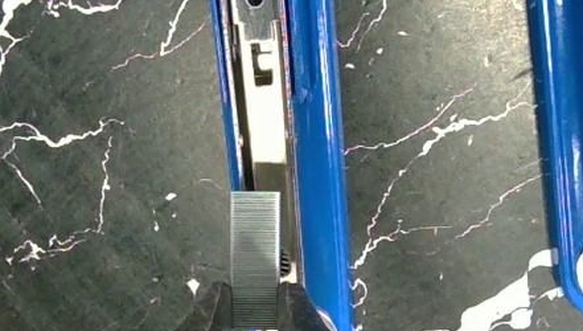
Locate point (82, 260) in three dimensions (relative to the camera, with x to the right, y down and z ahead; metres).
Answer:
(-0.077, 0.035, 0.206)

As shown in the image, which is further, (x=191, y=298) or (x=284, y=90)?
(x=191, y=298)

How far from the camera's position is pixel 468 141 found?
0.17 meters

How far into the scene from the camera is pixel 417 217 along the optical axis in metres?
0.18

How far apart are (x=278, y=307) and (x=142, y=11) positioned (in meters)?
0.10

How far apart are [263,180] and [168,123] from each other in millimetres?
53

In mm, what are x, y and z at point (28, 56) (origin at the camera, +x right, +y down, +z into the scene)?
(-82, -34, 182)

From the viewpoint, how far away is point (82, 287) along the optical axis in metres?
0.21

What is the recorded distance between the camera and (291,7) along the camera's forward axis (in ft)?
0.46

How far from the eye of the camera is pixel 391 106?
17.0 cm

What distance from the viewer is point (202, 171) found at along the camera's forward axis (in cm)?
18.7

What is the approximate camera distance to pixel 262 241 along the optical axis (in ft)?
0.45

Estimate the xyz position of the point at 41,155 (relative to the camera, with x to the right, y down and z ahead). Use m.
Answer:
(-0.085, -0.003, 0.194)

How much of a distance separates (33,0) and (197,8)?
0.05 m

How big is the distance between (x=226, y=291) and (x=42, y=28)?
4.07 inches

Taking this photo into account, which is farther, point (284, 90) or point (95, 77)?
point (95, 77)

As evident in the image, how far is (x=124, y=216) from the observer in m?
0.20

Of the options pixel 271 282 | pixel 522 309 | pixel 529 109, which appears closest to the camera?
pixel 271 282

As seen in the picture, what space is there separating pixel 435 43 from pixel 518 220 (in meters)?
0.06

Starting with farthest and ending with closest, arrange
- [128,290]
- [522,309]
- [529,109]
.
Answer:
[128,290] > [522,309] > [529,109]

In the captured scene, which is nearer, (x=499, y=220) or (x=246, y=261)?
(x=246, y=261)

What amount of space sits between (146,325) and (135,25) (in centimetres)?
10.9

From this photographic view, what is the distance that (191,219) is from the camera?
194mm
